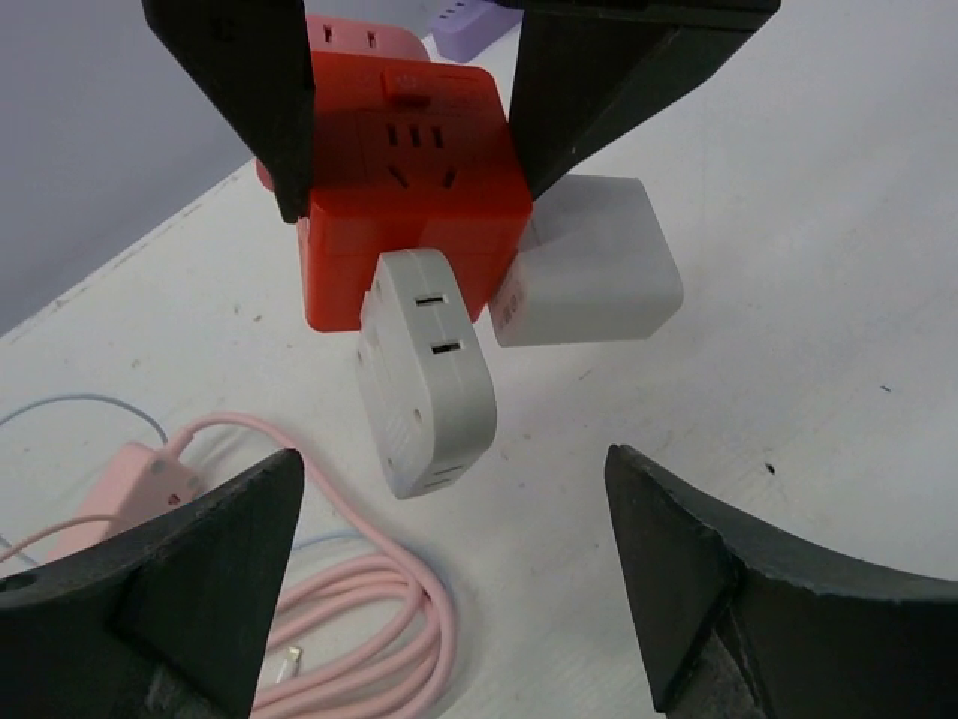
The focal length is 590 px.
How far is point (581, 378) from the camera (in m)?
0.323
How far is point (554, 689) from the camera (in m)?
0.244
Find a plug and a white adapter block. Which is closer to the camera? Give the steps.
Plug: pixel (467, 26), depth ~ 52.9 cm
White adapter block: pixel (421, 363), depth ~ 12.7 cm
Compare the depths: 12.7 < 52.9
Answer: white adapter block
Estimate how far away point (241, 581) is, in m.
0.111
